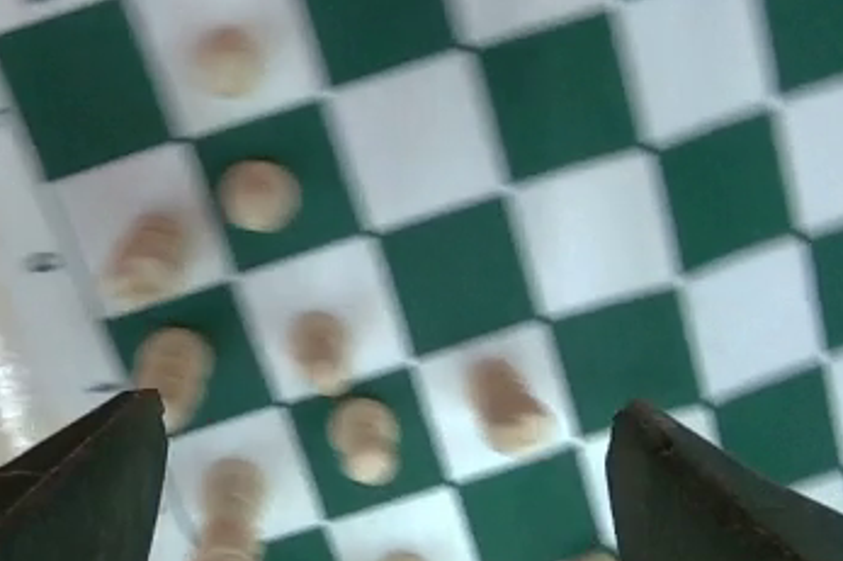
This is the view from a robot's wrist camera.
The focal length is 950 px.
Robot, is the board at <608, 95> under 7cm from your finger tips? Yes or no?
no

